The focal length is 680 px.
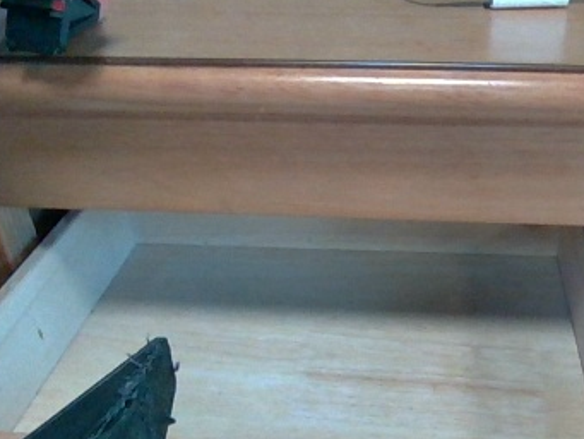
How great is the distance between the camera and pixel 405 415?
395mm

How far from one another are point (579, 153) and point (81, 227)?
0.33 meters

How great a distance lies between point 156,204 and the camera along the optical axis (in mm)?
403

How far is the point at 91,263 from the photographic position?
50.1 cm

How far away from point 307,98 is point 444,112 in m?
0.07

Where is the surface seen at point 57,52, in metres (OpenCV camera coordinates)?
(-0.111, -0.080, 0.341)

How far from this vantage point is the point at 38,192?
1.361 ft

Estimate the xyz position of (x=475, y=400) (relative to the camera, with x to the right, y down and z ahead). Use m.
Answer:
(0.109, 0.108, 0.397)

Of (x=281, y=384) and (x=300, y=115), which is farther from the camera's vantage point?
(x=281, y=384)

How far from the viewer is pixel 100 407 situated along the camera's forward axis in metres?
0.09

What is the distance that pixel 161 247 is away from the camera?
1.836 feet

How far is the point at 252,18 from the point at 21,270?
0.671ft

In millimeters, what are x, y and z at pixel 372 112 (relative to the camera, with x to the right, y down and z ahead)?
(40, -52, 330)

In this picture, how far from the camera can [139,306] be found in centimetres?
50.3

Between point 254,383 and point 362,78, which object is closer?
point 362,78

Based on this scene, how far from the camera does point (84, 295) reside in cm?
49.1

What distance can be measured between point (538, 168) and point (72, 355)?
317mm

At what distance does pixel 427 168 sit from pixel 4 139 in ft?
0.76

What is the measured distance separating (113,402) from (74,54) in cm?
30.8

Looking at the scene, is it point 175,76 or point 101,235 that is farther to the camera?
point 101,235

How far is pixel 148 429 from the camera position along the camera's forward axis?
9.5cm
